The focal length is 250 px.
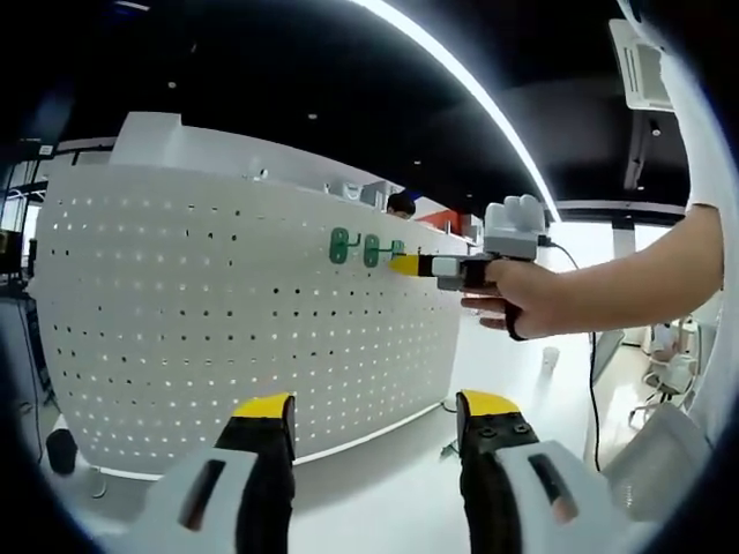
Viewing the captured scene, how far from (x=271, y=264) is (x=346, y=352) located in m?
0.154

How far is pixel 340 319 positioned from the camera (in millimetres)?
308

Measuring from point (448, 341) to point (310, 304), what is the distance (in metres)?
0.329

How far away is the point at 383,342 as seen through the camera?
363mm

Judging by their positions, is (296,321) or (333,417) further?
(333,417)

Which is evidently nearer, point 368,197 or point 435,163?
point 368,197

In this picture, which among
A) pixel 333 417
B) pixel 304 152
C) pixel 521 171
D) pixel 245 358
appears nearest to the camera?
pixel 245 358

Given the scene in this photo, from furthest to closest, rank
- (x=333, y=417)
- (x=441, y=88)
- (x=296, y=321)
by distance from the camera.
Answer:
(x=441, y=88) > (x=333, y=417) > (x=296, y=321)

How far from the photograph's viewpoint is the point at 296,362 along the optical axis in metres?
0.272

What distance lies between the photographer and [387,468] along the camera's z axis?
0.948ft

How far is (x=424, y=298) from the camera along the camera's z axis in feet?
1.365

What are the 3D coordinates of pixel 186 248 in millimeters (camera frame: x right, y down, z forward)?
(-180, -32, 183)

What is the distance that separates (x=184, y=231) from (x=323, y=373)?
0.237 m

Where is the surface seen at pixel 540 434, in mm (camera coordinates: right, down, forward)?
(334, 304, 328)

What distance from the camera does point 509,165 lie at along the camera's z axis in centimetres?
292.2

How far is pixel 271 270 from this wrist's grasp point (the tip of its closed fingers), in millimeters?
173

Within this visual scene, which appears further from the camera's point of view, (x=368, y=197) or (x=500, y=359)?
(x=368, y=197)

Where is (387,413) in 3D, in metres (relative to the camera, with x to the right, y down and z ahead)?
(0.025, 0.233, 0.388)

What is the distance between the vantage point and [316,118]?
85.63 inches

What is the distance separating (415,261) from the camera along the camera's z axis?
281 mm

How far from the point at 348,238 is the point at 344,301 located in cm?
8.1

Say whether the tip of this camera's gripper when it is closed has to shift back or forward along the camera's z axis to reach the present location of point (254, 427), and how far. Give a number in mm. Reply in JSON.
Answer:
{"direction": "back", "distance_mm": 50}

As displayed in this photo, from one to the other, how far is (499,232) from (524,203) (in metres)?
0.046

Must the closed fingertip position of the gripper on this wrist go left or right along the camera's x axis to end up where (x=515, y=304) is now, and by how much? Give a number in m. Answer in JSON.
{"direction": "right", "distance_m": 0.151}

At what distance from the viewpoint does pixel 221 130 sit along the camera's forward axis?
6.425ft

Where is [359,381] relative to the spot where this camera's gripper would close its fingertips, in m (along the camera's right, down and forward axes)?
(-0.017, 0.096, 0.215)

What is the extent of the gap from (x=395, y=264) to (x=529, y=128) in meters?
3.098
